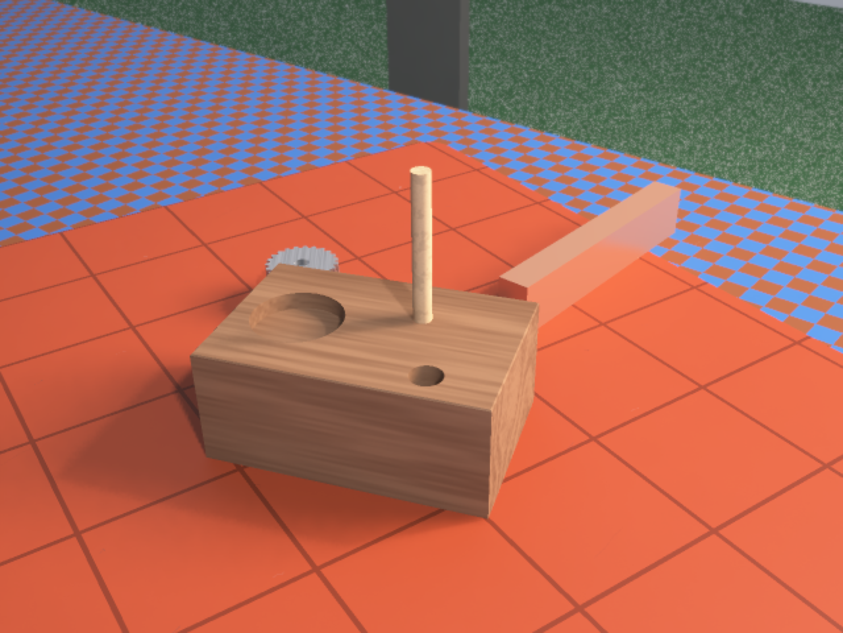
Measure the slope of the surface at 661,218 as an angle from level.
90°
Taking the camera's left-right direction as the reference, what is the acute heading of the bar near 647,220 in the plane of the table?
49°
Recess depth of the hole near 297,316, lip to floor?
0.3 in
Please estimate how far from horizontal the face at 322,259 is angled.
0°
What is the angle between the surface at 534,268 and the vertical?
90°
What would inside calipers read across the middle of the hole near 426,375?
0.5 in
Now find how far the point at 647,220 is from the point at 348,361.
8.3 in
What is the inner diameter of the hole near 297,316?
1.4 in
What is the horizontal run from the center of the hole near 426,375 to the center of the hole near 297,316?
2.4 in
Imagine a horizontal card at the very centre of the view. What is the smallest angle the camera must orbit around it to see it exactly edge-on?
31°
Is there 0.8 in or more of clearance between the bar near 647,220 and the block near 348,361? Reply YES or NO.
YES
